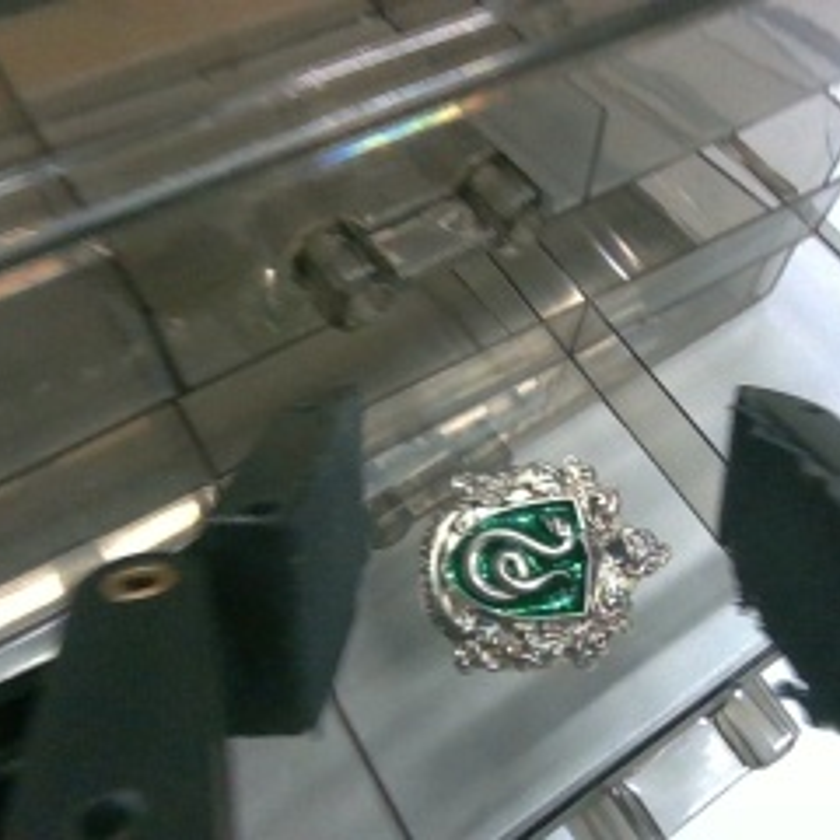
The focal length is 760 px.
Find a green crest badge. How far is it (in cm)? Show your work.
Position in the image: (533, 558)
Opposite edges: (537, 462), (551, 661)
Apparent span = √((551 - 537)² + (661 - 462)²) = 199 px
Actual span ≈ 3.3 cm
Depth = focal length · actual span / apparent span = 760 · 3.3 / 199 = 12.6 cm
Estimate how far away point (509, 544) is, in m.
0.12
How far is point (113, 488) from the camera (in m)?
0.17
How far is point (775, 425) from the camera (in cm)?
9.0
